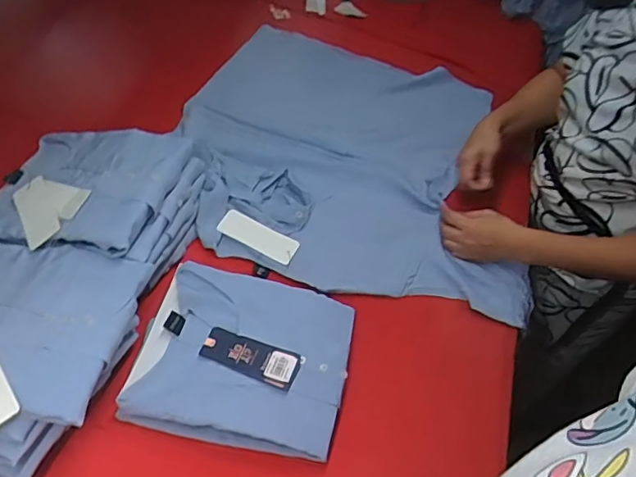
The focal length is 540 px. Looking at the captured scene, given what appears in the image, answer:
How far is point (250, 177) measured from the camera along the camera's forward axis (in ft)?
2.897

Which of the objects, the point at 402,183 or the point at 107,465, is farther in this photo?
the point at 402,183

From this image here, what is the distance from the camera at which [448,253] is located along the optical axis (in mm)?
851

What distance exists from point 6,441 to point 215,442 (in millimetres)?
219

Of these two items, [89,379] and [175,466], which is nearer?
[89,379]

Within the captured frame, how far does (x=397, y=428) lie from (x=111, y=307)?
424mm

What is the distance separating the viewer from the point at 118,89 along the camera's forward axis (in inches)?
64.94

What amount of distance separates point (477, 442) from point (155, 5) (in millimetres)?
1254

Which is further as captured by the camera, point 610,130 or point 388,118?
point 388,118

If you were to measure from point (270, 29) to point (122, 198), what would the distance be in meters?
0.610

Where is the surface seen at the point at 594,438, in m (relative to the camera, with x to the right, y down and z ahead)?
(0.170, 0.123, 0.334)

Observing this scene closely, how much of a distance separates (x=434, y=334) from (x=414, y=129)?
0.428 metres

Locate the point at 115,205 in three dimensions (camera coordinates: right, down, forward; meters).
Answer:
(-0.250, -0.041, 0.672)

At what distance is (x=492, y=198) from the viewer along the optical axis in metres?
0.868

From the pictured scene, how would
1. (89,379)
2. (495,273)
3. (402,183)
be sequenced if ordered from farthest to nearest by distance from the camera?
(402,183) > (495,273) > (89,379)

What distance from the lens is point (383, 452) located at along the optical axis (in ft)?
2.484

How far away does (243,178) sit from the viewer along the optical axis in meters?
0.879

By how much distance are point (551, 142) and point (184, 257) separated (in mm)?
621

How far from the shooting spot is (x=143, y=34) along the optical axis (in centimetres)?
148.9

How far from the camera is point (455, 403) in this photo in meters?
0.776

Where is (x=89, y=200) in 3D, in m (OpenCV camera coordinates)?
(-0.284, -0.047, 0.677)

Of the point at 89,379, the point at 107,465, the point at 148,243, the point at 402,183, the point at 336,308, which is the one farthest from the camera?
the point at 402,183

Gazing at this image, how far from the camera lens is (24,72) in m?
1.610
